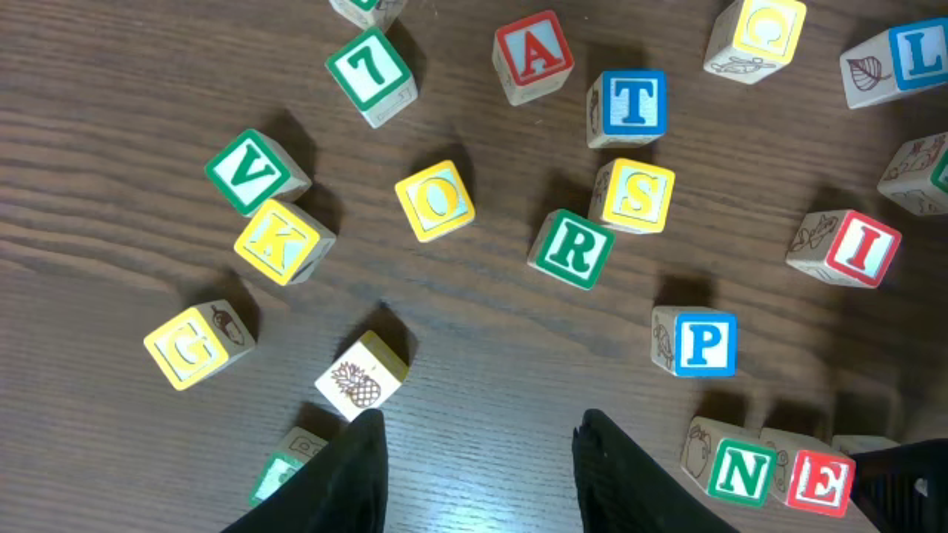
### In the camera image, the plain yellowish cube located at <202, 339> is absent from which side of the pineapple block located at <363, 378>: right or left?
Right

### To drag the plain yellowish cube located at <202, 339> away from the centre of the photo, which way should it be pulled, left or right?
Left

### With x set to the green cube located at <573, 242>'s center column, would img[:, x:] contain the pineapple block located at <363, 378>'s center?
No

